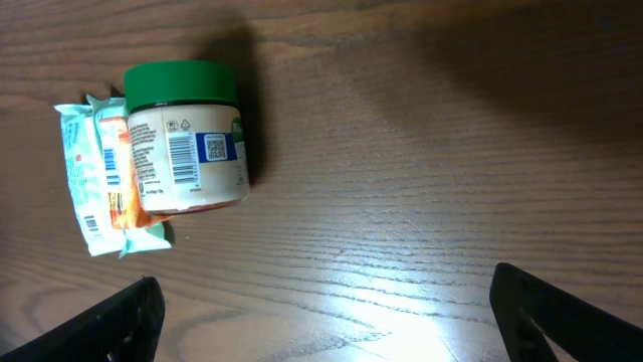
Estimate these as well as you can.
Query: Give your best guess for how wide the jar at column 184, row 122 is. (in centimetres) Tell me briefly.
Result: The breadth of the jar at column 184, row 122 is about 6.3 cm.
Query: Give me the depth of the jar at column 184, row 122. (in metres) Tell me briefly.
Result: The jar at column 184, row 122 is at a depth of 0.180 m.
